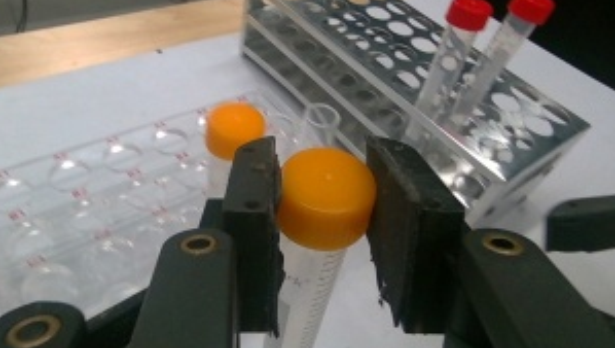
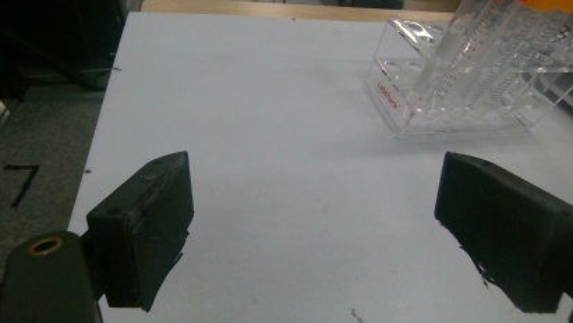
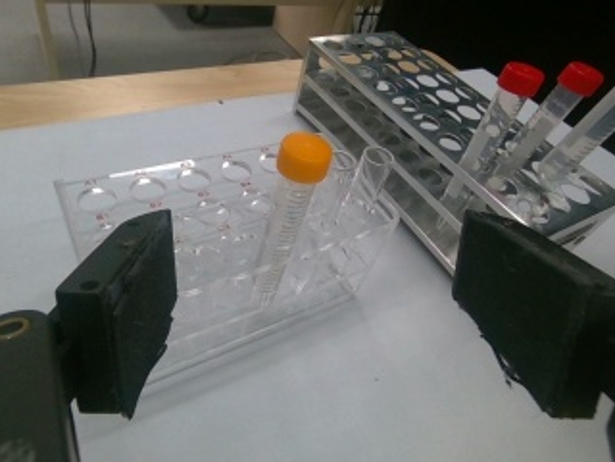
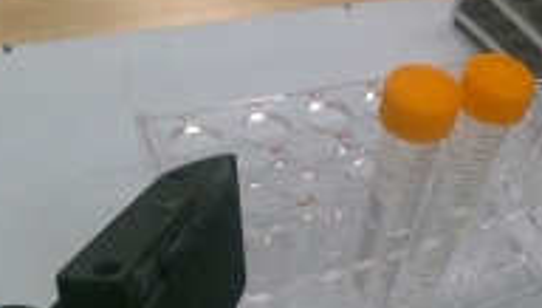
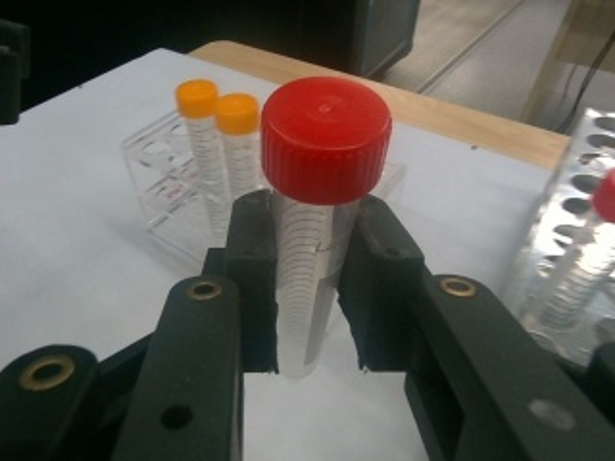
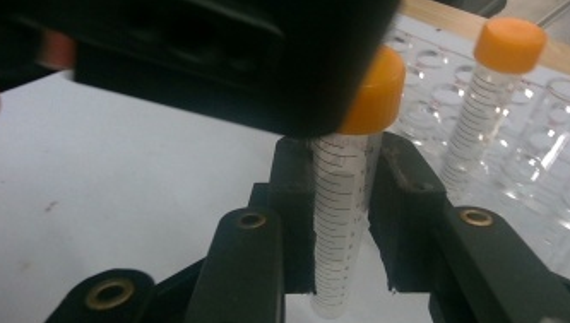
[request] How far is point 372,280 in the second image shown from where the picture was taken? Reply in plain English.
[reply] Estimated at 7 inches.
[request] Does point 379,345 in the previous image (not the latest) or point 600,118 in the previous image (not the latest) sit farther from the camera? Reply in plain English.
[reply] I think point 600,118 in the previous image (not the latest).
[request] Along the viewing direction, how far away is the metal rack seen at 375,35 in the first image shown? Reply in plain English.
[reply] The depth is 13 inches.
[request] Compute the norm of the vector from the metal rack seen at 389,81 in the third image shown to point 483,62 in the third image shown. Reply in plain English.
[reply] About 40 inches apart.
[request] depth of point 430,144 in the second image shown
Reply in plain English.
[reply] Approximately 11 inches.
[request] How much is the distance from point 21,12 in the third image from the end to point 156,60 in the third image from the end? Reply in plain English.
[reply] Roughly 4 inches.
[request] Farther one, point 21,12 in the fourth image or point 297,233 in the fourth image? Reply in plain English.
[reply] Point 21,12 in the fourth image lies farther out.
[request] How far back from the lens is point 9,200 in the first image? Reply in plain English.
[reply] Close to 7 inches.
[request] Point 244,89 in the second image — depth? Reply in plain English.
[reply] Point 244,89 in the second image sits about 11 inches away.
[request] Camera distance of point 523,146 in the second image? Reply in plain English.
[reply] About 11 inches.
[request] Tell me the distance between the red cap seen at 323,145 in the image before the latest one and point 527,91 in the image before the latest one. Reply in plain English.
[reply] My estimate is 86 inches.
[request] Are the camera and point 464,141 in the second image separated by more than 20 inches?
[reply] Nope
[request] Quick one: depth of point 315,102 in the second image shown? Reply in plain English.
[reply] That's 11 inches.
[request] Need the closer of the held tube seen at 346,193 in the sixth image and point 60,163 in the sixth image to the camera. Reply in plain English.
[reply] The held tube seen at 346,193 in the sixth image sits closer.
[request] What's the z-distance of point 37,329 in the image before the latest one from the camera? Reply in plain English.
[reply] Close to 9 inches.
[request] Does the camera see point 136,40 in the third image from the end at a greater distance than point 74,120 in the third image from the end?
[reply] Yep
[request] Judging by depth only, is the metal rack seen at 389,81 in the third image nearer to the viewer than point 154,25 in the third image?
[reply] Yep
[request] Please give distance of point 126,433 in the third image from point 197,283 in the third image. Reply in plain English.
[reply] Close to 3 inches.
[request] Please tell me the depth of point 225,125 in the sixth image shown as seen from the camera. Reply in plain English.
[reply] Estimated at 11 inches.
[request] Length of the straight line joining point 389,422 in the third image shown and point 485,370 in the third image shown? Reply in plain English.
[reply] I get 3 inches.
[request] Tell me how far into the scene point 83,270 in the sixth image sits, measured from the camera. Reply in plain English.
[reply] Maybe 8 inches.
